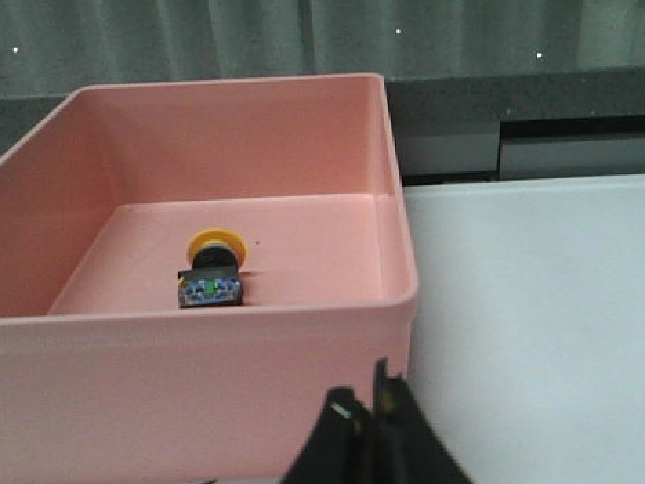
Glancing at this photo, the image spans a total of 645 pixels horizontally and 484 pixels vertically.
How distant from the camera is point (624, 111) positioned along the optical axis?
21.66 inches

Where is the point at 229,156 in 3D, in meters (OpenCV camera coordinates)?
(-0.076, -0.070, 0.568)

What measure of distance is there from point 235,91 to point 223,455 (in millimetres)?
316

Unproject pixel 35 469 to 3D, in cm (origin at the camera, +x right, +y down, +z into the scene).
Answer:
(-13.1, 10.4, 32.1)

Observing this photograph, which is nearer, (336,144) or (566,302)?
(566,302)

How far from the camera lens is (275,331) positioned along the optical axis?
0.273 m

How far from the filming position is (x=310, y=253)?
19.76 inches

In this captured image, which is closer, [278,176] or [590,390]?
[590,390]

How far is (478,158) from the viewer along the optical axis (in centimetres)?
59.2

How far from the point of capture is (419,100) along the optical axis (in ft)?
1.821

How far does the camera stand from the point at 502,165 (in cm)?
59.3

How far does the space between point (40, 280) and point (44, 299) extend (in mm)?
13

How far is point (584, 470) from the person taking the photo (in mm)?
313

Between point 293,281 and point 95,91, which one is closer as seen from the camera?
point 293,281

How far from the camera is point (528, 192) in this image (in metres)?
0.566

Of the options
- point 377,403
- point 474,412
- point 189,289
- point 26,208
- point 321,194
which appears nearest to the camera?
point 377,403

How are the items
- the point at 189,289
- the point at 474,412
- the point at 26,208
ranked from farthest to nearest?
the point at 26,208 → the point at 189,289 → the point at 474,412

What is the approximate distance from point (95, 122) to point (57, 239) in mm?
121

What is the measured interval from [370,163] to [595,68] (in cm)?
19.5

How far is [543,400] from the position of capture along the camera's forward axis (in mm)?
354

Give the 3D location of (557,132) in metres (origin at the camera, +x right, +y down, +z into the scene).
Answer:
(0.205, -0.096, 0.588)

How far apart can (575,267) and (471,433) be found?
179 mm

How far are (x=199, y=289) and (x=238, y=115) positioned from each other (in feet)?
0.621
